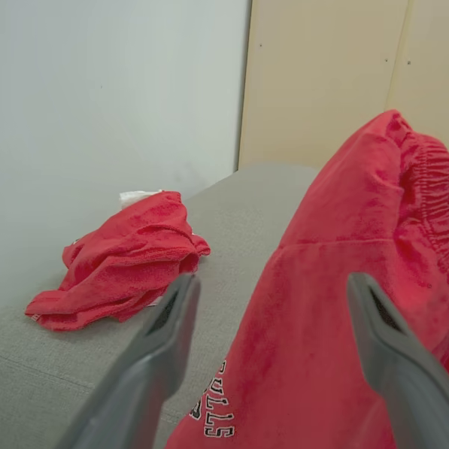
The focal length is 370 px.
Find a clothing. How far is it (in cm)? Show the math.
Location: (128, 259)
Endpoints: (38, 322), (187, 222)
Apparent size = √((187 - 38)² + (322 - 222)²) = 179 px
Real size ≈ 19.2 cm
Distance from the camera = focal length · real size / apparent size = 370 · 19.2 / 179 = 39.7 cm
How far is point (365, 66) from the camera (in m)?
1.366
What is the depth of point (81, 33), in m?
0.694
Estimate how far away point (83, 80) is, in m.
0.727
